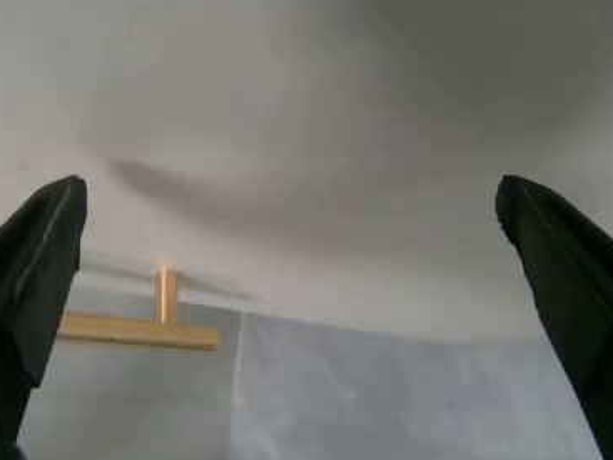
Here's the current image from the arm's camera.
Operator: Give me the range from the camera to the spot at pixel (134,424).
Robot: 79.0 cm.
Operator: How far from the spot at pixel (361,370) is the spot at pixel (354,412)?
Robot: 6.2 cm.
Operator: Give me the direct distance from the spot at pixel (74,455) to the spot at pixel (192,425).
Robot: 20.3 cm.
